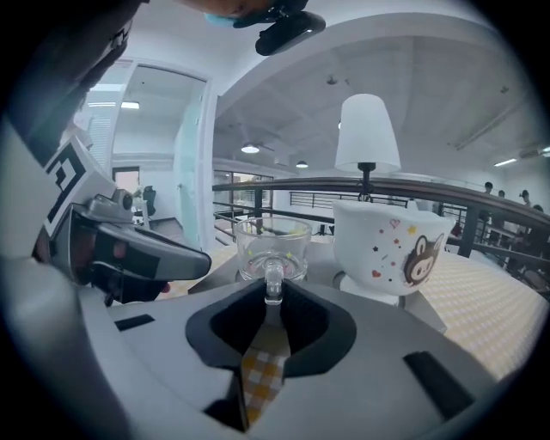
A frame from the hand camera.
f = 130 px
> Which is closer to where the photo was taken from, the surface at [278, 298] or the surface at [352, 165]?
The surface at [278, 298].
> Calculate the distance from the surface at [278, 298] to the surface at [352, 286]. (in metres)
0.097 m.
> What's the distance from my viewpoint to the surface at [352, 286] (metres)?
0.132 m.
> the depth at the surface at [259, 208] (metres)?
1.065 m.
